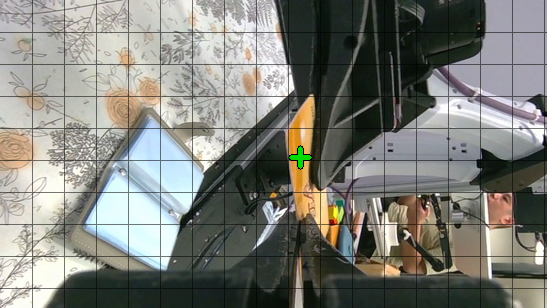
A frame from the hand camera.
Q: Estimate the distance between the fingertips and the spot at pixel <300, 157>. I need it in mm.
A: 30 mm
